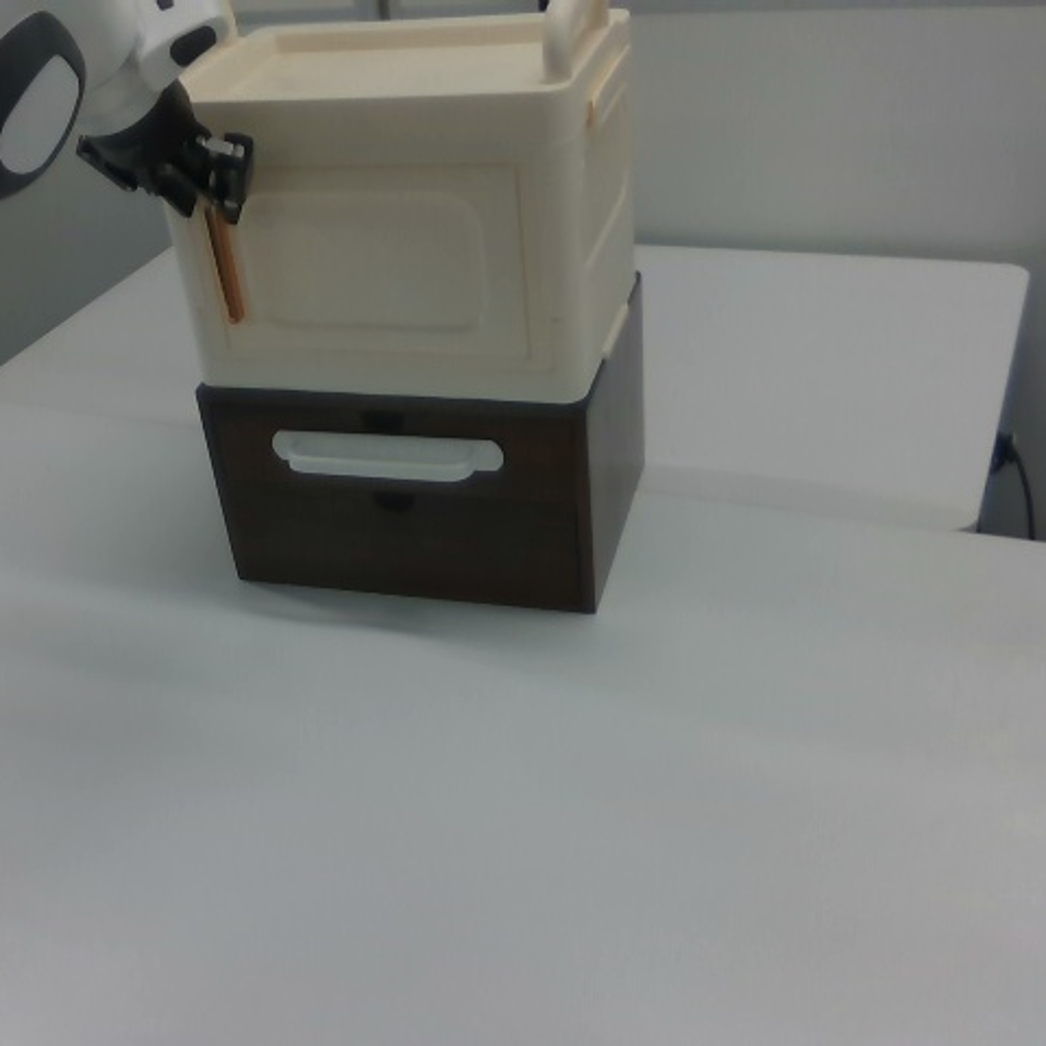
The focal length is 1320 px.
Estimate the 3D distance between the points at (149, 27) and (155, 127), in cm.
7.1
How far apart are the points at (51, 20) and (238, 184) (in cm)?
23.3
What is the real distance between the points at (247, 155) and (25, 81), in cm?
23.6
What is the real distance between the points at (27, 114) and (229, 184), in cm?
24.0
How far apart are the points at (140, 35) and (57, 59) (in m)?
0.09
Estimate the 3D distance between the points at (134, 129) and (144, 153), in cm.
2.6
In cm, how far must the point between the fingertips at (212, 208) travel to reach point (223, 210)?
3.4
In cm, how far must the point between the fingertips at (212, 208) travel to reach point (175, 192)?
3.4
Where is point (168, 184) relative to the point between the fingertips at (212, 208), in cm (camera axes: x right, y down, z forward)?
-3.0, -1.1, -3.1
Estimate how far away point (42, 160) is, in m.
0.78
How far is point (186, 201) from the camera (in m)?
1.05
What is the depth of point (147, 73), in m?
0.84
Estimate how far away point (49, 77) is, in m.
0.75
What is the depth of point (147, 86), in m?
0.85
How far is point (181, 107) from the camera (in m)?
0.91
